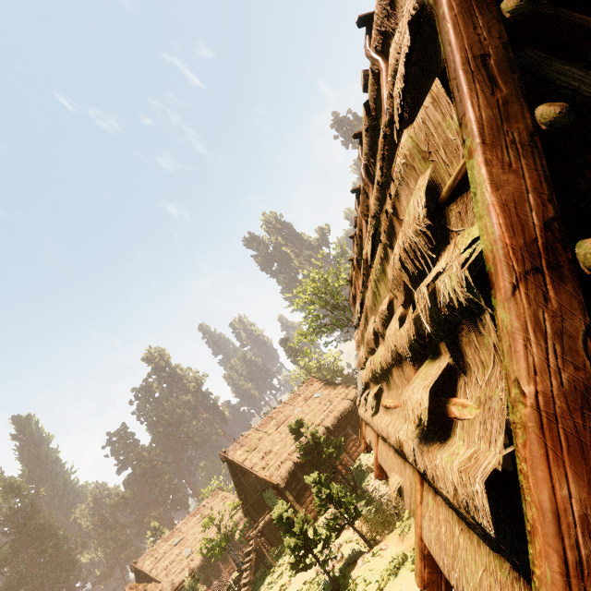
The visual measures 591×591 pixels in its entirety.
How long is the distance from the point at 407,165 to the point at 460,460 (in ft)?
7.69

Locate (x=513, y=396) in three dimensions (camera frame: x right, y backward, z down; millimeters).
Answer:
(996, -1348, 461)

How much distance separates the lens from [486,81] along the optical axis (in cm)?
184

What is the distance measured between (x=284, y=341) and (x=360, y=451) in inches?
1816

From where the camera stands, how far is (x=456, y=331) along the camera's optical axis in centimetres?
199

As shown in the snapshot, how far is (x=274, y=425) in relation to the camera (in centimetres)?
2644

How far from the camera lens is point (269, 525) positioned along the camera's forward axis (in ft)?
77.6

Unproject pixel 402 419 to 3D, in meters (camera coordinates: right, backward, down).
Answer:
(1.35, -3.73, 1.57)

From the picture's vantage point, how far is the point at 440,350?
7.86 feet

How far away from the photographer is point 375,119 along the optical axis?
16.4ft

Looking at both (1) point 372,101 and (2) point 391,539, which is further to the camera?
(2) point 391,539

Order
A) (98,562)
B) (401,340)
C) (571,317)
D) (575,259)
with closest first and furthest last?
(571,317) → (575,259) → (401,340) → (98,562)

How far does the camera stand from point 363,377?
29.5ft

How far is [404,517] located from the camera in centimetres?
1212

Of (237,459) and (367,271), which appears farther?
(237,459)

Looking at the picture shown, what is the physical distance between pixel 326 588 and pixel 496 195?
654 inches

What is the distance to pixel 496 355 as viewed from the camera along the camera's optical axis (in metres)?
1.57

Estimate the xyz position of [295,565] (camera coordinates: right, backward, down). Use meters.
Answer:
(-0.02, -11.47, 10.48)

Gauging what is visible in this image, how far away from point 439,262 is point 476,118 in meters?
0.93

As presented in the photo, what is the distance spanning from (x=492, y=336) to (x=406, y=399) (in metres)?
1.16

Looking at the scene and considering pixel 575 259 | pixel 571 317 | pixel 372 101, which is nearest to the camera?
pixel 571 317

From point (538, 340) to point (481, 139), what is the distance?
3.82 ft
